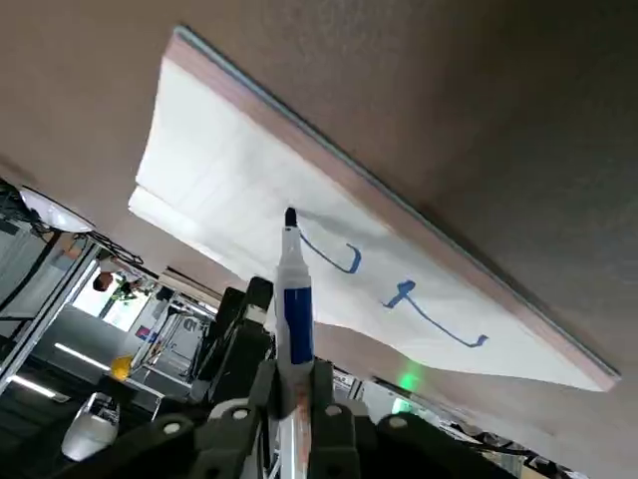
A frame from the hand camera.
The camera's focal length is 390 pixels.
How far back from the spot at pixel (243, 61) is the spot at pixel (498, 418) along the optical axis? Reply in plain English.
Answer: Relative to the spot at pixel (243, 61), the spot at pixel (498, 418) is further back by 0.405 metres.
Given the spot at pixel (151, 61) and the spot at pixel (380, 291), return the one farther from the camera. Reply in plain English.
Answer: Depth comparison of the spot at pixel (151, 61) and the spot at pixel (380, 291): the farther is the spot at pixel (380, 291).
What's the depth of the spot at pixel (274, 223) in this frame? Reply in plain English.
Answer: Relative to the camera, the spot at pixel (274, 223) sits at a depth of 0.171 metres.
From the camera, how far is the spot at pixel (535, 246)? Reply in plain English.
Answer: The camera sees the spot at pixel (535, 246) at a depth of 0.107 metres.
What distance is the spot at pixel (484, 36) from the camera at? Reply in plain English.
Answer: From the lens, the spot at pixel (484, 36) is about 0.061 metres away.
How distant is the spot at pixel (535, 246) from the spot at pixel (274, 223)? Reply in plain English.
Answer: The 3D distance between the spot at pixel (274, 223) and the spot at pixel (535, 246) comes to 0.103 metres.
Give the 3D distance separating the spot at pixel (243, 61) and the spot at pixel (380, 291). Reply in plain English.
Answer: The 3D distance between the spot at pixel (243, 61) and the spot at pixel (380, 291) comes to 0.123 metres.
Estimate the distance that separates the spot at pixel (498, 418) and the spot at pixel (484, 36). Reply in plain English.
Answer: From the spot at pixel (498, 418) to the spot at pixel (484, 36) it is 0.551 metres.
